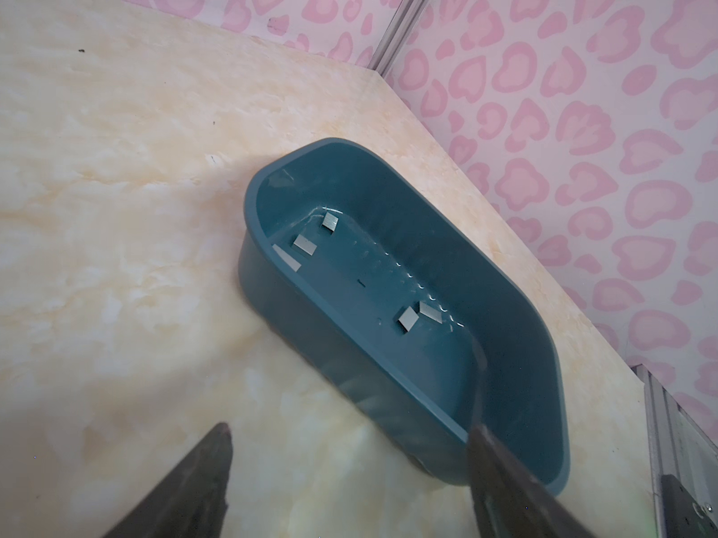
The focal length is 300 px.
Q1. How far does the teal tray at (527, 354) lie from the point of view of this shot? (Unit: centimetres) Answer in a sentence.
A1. The camera is separated from the teal tray at (527, 354) by 25.2 cm.

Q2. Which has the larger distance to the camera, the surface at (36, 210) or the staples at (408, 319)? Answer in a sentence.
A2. As for the surface at (36, 210) and the staples at (408, 319), the farther away is the staples at (408, 319).

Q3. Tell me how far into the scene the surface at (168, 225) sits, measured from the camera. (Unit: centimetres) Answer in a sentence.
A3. Looking through the camera, the surface at (168, 225) is about 19.6 cm away.

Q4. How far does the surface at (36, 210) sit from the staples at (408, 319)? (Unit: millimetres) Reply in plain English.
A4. Straight-line distance, the staples at (408, 319) to the surface at (36, 210): 253 mm.

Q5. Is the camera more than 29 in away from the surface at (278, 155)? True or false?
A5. false

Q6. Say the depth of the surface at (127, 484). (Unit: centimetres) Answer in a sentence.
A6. The camera sees the surface at (127, 484) at a depth of 12.3 cm.

